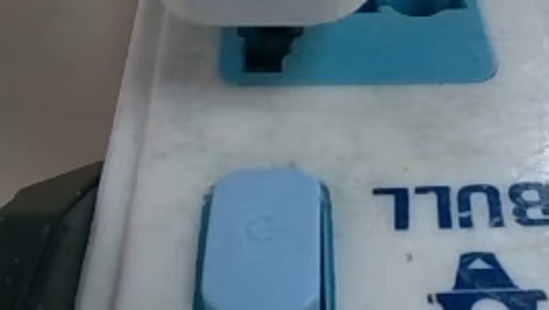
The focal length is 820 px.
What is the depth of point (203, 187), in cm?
8.6
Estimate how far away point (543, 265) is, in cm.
7.7
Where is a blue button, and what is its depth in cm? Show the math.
Position in the image: (259, 282)
Endpoints: (203, 256), (320, 256)
Apparent size = 320 - 203 = 117 px
Physical size: about 1.1 cm
Depth = focal length * physical size / apparent size = 820 * 1.1 / 117 = 7.7 cm
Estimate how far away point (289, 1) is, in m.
0.088
